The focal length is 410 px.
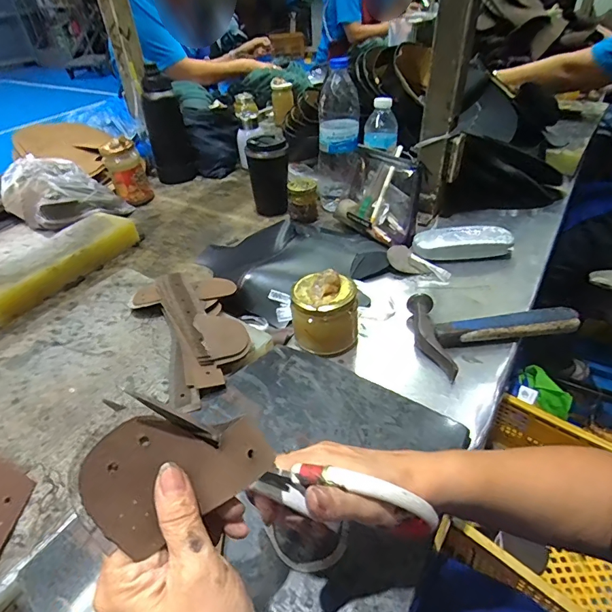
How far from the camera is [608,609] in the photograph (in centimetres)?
55.8

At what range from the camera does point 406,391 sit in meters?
0.487

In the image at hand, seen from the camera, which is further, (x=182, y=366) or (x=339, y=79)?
(x=339, y=79)

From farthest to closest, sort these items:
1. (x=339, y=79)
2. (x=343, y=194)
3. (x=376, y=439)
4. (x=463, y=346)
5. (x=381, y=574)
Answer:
1. (x=343, y=194)
2. (x=339, y=79)
3. (x=463, y=346)
4. (x=376, y=439)
5. (x=381, y=574)

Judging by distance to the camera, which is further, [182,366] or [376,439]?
[182,366]

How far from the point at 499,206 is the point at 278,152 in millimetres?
455

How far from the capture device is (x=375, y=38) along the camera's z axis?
1861mm

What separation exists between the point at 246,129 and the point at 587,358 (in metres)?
1.412

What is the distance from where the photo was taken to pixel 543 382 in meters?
1.251

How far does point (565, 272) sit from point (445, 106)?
717mm

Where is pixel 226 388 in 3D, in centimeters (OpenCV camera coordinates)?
(-8.6, 9.0, 45.0)

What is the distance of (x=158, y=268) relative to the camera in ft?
2.468

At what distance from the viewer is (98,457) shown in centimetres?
19.9

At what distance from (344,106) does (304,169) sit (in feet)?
0.751

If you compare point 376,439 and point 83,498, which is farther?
point 376,439

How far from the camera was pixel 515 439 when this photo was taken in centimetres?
104.0

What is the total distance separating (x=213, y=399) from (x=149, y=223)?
0.576 meters

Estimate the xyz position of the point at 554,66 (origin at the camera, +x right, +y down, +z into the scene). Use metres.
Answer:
(0.612, -0.588, 1.019)

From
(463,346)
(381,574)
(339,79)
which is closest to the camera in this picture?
(381,574)

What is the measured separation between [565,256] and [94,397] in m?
1.141

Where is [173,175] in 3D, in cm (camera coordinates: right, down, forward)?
(-34.6, -34.2, 108.2)

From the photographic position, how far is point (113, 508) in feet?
0.647

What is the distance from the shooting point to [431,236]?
68.9cm
